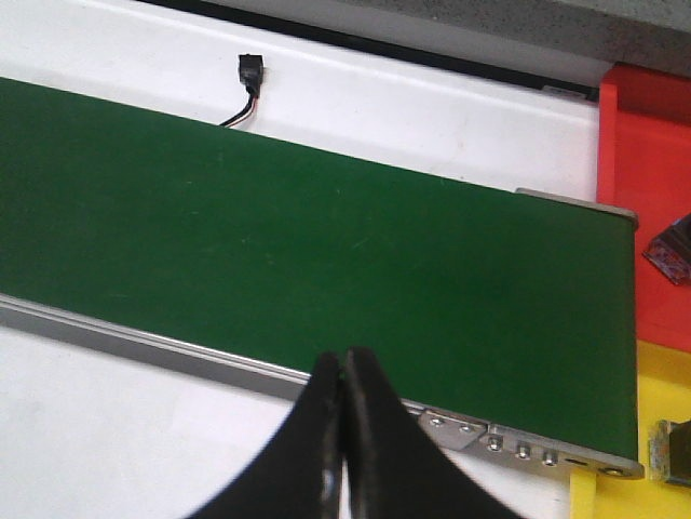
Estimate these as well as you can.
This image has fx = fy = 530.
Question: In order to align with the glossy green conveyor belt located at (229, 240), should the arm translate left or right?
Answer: Left.

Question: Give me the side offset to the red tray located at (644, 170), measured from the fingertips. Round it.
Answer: Right 0.24 m.

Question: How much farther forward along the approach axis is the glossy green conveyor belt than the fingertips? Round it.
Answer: About 0.20 m.

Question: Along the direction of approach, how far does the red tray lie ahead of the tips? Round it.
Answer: About 0.34 m.

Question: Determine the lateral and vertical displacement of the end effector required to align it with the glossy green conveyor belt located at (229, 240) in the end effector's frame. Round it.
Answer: Left 0.07 m / down 0.04 m.

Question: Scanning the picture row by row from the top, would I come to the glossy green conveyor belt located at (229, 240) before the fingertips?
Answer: Yes.

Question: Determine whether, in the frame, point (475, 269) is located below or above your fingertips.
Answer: Above.

